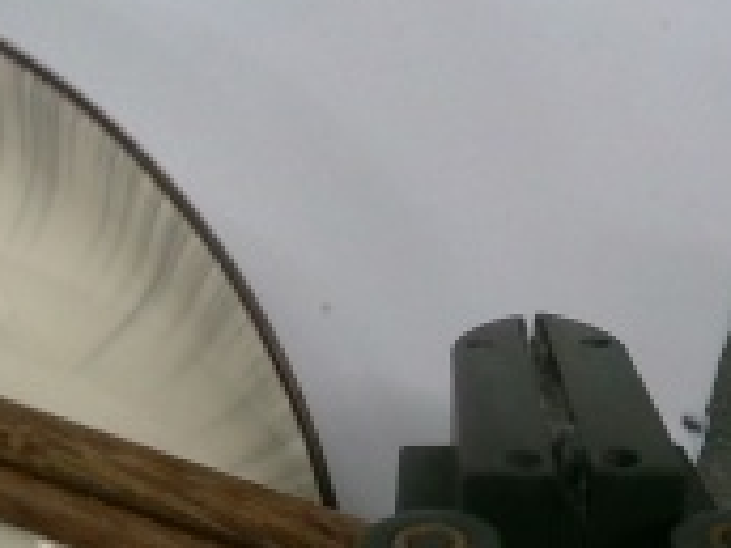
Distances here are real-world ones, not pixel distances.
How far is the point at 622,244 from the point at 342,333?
1.82 inches

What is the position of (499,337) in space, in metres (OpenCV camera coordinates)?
(0.016, 0.008, 0.108)

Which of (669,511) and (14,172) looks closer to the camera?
(669,511)

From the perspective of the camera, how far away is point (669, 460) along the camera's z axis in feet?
0.250

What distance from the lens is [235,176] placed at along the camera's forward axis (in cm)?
14.7

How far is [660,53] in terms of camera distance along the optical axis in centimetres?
15.1

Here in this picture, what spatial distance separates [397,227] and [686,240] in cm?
4.6

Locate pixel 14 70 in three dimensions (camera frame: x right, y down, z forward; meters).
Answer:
(-0.044, -0.025, 0.123)

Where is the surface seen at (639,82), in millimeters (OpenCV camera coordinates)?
(45, -31, 150)

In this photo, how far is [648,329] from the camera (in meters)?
0.140

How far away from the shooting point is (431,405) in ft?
0.453

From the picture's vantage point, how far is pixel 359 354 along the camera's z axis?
0.140 metres

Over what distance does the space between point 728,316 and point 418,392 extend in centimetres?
5.0

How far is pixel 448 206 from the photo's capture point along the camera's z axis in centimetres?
14.6

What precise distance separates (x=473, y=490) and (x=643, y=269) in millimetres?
76

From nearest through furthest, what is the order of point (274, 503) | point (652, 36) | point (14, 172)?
point (274, 503) → point (14, 172) → point (652, 36)

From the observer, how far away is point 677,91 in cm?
15.0

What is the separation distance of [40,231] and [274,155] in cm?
3.7

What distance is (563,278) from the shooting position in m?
0.143

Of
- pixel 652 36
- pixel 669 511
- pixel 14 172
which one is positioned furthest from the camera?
pixel 652 36

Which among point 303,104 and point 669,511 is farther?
point 303,104

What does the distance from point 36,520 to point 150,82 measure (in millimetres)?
70

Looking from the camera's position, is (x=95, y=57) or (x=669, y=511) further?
(x=95, y=57)
